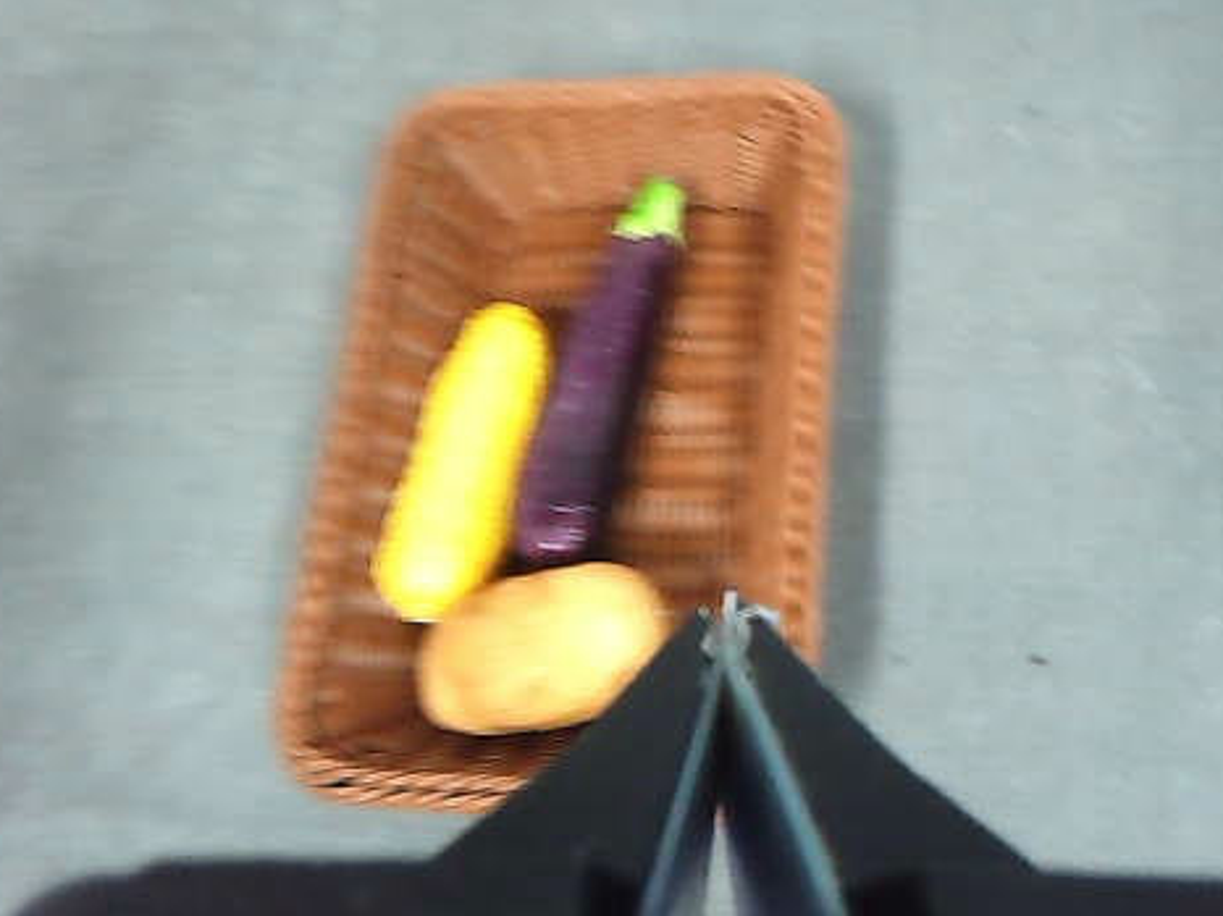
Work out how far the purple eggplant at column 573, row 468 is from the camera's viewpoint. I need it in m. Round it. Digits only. 0.46
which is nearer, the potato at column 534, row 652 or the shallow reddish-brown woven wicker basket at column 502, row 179 potato
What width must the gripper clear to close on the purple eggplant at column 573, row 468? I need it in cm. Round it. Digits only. 3
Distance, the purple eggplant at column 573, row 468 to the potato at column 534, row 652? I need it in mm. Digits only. 75
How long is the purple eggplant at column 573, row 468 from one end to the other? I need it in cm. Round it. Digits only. 17
